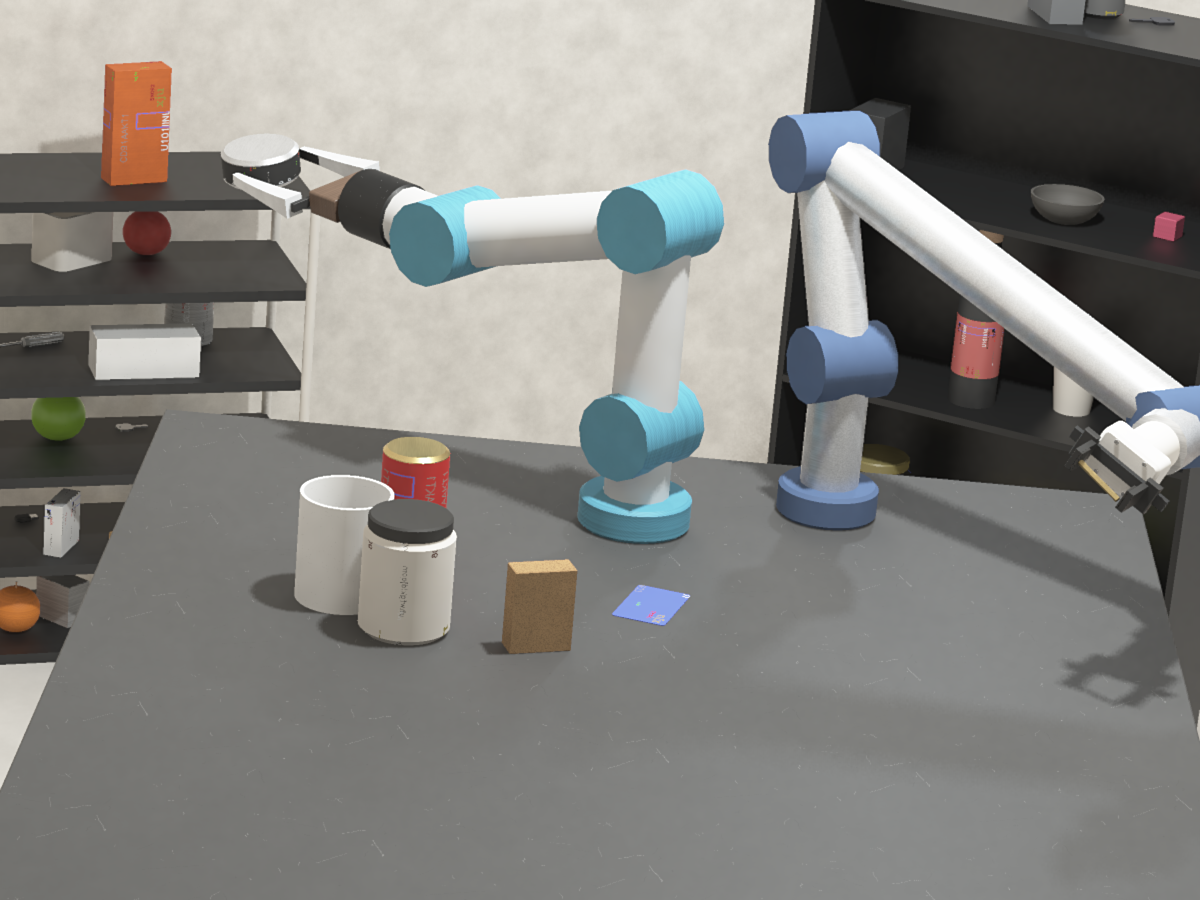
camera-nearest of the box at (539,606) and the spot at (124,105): the box at (539,606)
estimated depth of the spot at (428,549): 3.57 metres
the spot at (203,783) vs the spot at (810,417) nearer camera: the spot at (203,783)
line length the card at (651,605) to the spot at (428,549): 0.28 metres
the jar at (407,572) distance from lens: 3.58 metres
